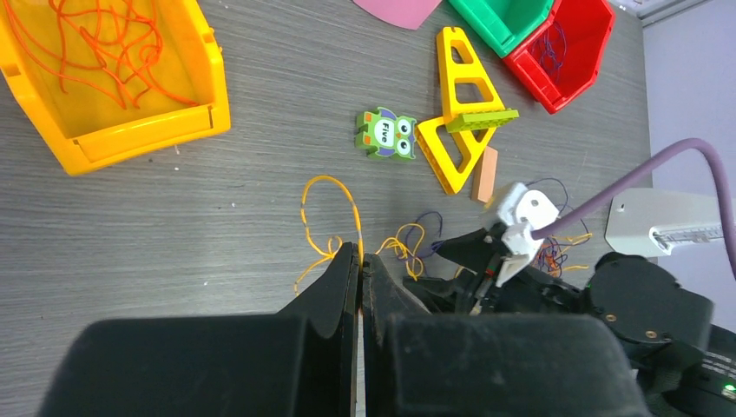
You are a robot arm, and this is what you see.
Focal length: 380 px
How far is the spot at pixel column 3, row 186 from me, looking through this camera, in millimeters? About 264 mm.
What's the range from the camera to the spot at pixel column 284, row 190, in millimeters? About 367 mm.
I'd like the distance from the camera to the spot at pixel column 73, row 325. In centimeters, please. About 28 cm.
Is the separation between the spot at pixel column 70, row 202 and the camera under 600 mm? Yes.
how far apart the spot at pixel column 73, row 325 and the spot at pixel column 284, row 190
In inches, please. About 8 in.
